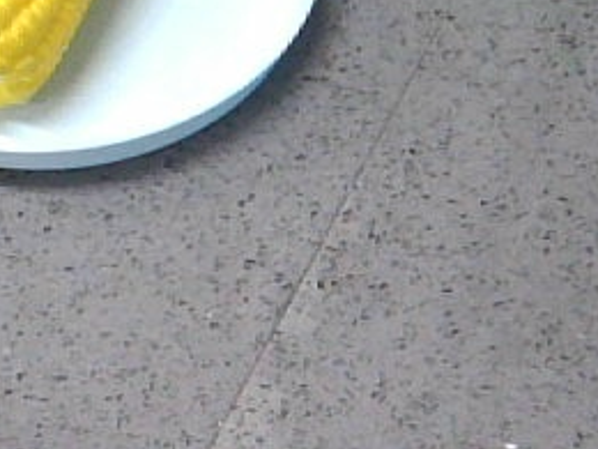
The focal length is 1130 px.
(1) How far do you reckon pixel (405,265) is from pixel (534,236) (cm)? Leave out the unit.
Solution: 4.1
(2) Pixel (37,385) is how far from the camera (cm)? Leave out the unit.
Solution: 31.0
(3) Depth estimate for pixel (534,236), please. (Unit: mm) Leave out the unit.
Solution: 354
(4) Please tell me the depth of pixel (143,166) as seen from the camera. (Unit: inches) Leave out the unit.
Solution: 14.2
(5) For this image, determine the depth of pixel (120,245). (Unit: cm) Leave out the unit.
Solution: 34.1
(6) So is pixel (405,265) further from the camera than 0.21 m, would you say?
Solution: yes
